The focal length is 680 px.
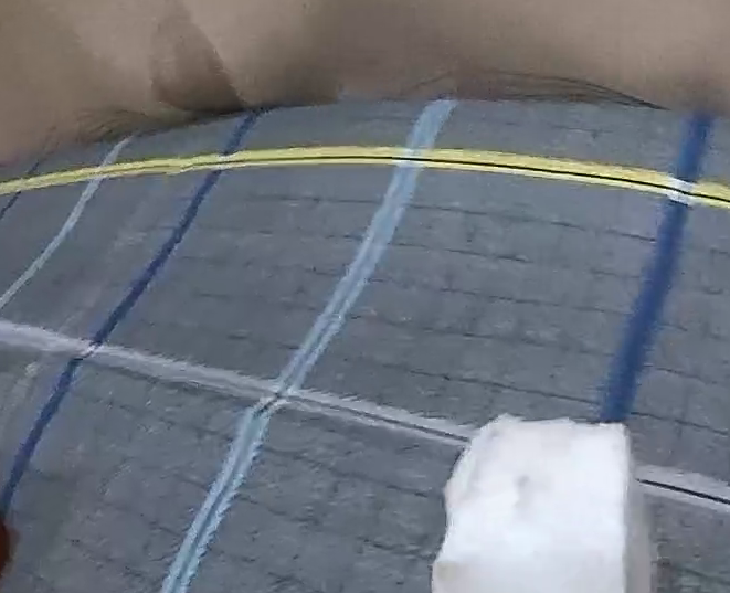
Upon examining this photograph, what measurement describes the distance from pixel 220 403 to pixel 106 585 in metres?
0.070

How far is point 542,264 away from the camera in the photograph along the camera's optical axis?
21.9cm

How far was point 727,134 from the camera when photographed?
221mm

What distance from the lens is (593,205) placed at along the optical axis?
0.745ft

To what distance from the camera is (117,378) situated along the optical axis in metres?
0.254

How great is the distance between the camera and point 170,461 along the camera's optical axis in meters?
0.215

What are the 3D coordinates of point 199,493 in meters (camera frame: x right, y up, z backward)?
(-0.053, -0.057, -0.202)

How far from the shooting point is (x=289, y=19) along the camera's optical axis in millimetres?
293

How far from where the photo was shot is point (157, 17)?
1.055 feet

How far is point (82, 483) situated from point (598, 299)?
186mm

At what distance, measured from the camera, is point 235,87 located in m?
0.334

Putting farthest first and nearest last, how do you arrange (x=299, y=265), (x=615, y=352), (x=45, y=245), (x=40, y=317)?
(x=45, y=245), (x=40, y=317), (x=299, y=265), (x=615, y=352)

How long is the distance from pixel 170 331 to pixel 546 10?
187 millimetres

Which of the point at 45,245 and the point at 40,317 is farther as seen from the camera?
the point at 45,245

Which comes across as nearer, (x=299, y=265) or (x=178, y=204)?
(x=299, y=265)

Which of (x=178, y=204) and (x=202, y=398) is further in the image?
(x=178, y=204)

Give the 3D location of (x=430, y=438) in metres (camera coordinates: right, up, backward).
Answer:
(0.018, -0.040, -0.187)

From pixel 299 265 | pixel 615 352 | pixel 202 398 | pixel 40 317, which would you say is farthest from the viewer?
pixel 40 317

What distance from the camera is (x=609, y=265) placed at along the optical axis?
0.690 ft

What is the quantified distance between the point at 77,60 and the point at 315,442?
30.7 centimetres

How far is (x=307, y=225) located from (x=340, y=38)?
0.089 m

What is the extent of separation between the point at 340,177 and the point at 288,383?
101mm

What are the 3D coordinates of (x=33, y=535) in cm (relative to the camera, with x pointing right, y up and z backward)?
(-12.5, -7.4, -21.7)
